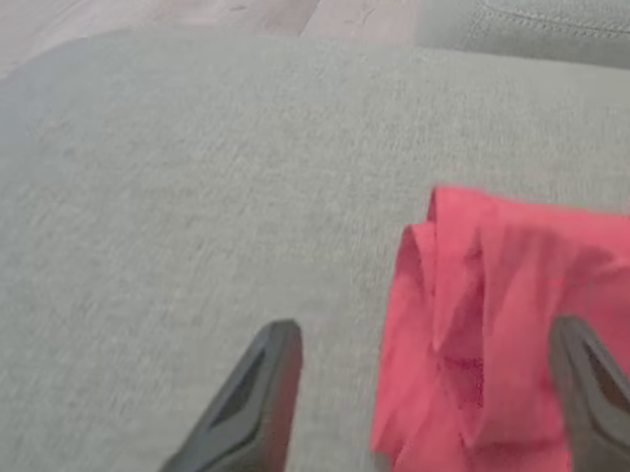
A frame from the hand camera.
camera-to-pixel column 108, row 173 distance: 262 mm
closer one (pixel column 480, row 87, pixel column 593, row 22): pixel column 480, row 87
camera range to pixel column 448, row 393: 150 mm
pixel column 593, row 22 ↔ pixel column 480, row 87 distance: 239 mm
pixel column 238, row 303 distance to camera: 199 mm
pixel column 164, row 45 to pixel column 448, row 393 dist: 287 mm
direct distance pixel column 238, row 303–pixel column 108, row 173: 95 mm
